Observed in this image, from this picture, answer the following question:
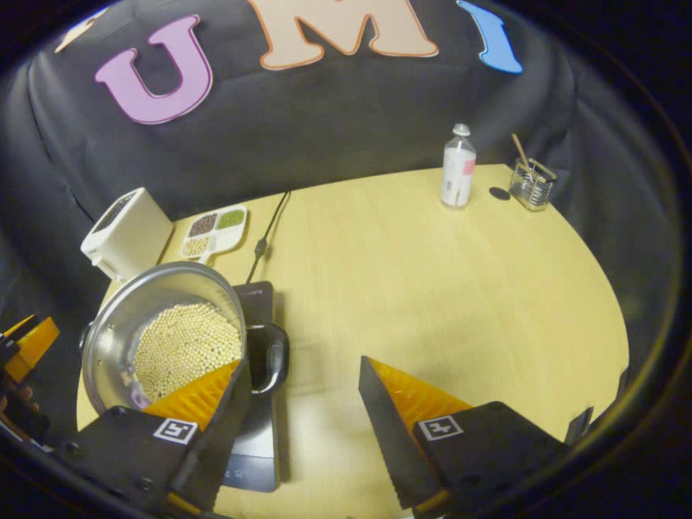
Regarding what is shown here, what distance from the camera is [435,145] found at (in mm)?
520

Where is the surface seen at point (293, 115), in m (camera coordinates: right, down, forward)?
(-0.092, -0.327, 0.412)

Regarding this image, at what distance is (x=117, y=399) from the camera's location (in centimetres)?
15.8

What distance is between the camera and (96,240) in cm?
29.5

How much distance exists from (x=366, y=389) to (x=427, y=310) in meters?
0.230

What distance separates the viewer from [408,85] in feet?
1.245

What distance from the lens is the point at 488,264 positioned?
1.243ft

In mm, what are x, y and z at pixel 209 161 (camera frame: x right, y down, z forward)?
(-291, -252, 451)

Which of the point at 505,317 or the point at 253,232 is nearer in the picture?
the point at 505,317

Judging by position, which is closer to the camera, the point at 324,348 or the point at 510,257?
the point at 324,348

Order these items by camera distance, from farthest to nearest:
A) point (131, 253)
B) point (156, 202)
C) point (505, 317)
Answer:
point (156, 202) > point (131, 253) > point (505, 317)

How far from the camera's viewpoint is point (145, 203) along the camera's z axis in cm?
41.2

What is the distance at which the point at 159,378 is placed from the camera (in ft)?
0.721

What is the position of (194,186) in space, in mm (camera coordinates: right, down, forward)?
(-354, -203, 489)

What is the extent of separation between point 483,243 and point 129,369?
2.030 ft

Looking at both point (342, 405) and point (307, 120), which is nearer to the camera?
point (342, 405)

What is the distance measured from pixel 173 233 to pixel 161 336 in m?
0.368

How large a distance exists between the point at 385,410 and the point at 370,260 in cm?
32.3

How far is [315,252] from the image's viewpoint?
0.433 metres

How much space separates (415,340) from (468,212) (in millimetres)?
322

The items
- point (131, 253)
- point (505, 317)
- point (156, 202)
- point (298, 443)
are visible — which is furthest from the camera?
point (156, 202)

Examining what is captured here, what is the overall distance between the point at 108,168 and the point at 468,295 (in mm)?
821

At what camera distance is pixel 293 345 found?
322mm
